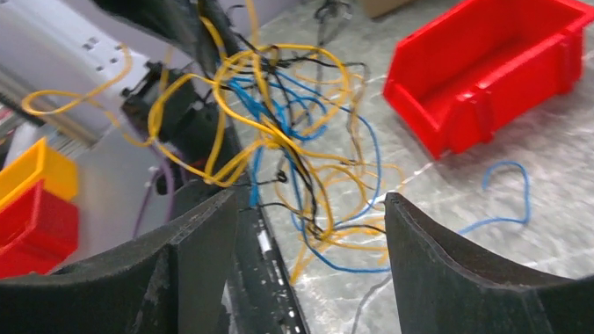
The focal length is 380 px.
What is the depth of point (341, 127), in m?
0.491
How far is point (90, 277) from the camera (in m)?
0.064
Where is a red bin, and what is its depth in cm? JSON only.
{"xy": [496, 43], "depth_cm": 44.4}
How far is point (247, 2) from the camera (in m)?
0.753
